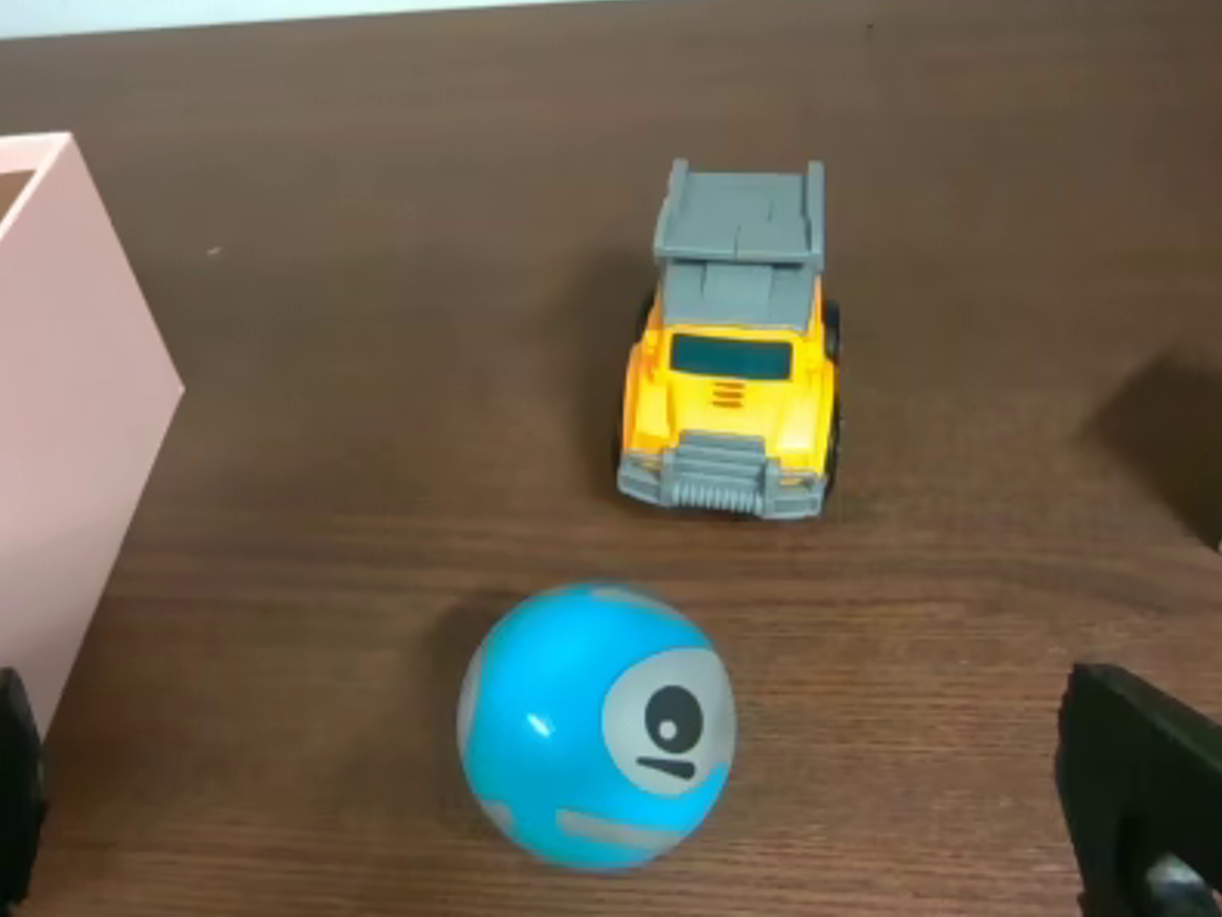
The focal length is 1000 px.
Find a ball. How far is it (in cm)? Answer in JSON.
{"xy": [594, 727], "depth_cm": 19.7}
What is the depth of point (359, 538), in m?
0.302
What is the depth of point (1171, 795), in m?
0.077
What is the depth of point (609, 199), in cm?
43.0
